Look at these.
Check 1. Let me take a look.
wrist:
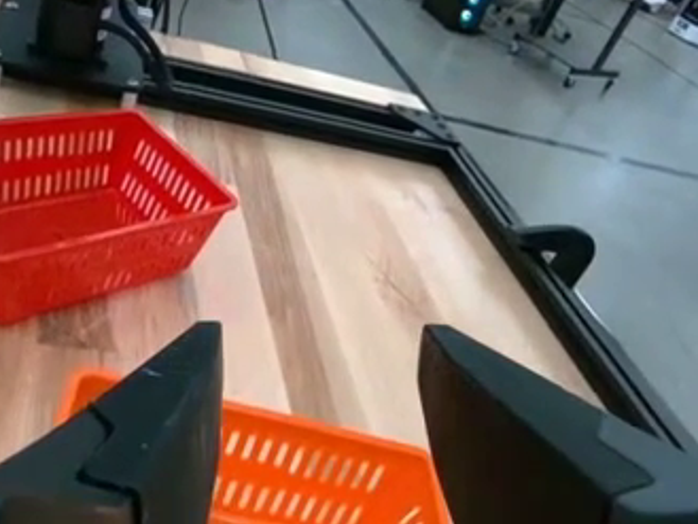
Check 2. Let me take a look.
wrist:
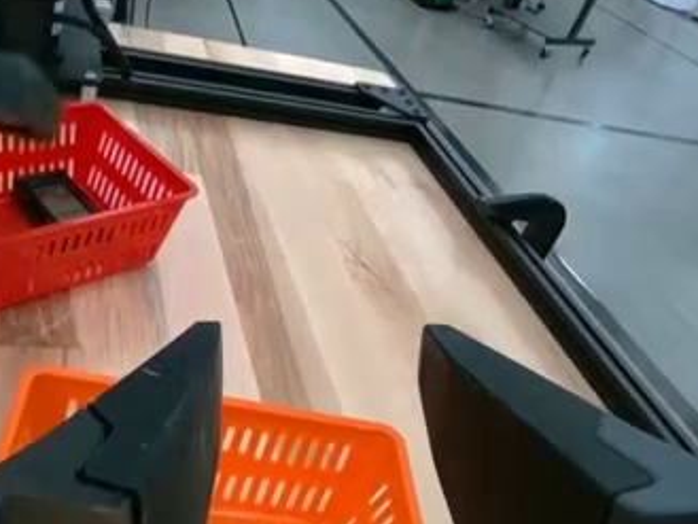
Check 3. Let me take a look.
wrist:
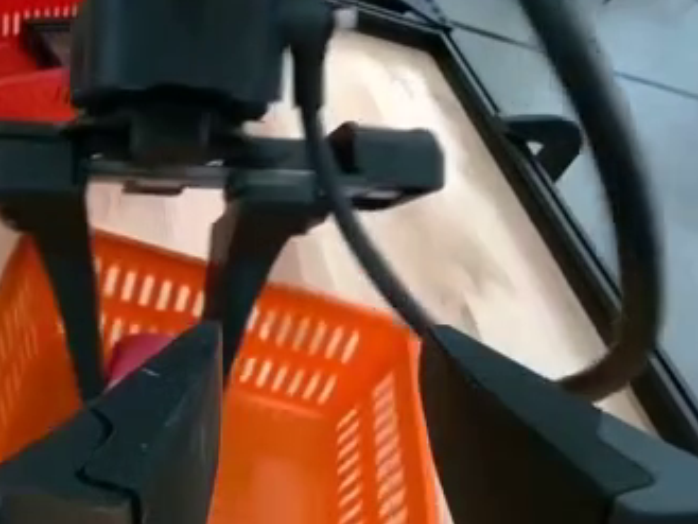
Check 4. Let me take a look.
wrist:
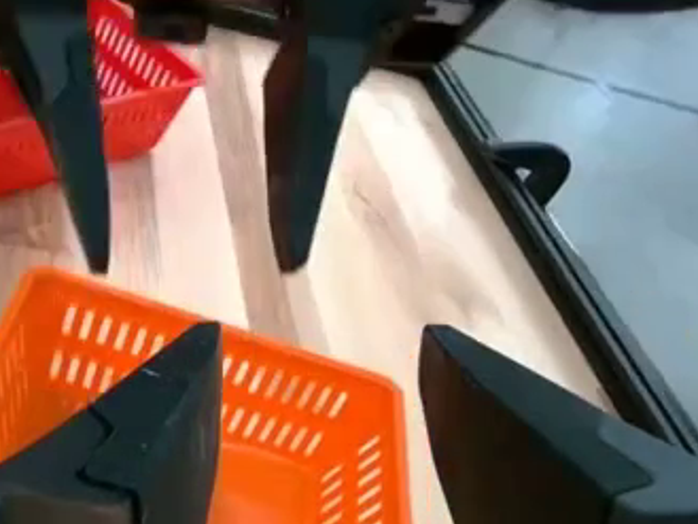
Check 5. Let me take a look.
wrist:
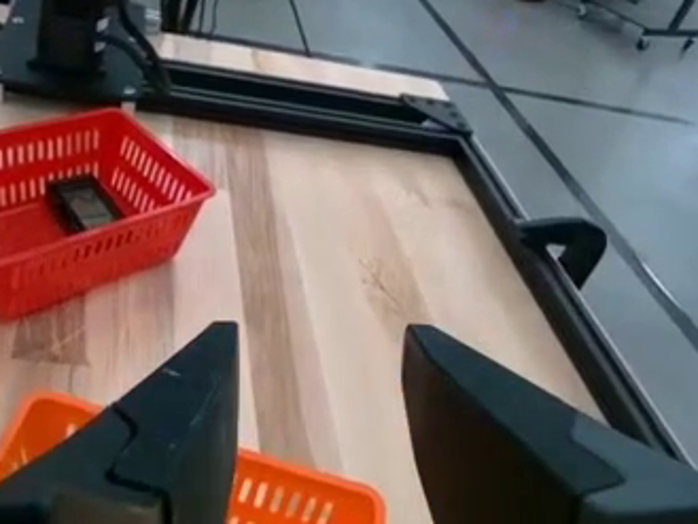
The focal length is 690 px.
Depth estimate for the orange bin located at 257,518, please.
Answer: Maybe 1.0 ft.
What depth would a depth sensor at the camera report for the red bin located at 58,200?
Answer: 1.4 ft.
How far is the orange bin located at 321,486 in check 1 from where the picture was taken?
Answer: Close to 1.0 ft.
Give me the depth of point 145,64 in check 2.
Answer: I'd estimate 2.0 ft.
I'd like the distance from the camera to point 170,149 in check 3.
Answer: It's 0.6 ft away.
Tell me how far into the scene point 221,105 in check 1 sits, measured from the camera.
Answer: It's 1.9 ft away.
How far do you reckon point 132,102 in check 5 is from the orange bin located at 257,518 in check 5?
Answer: About 1.3 ft apart.
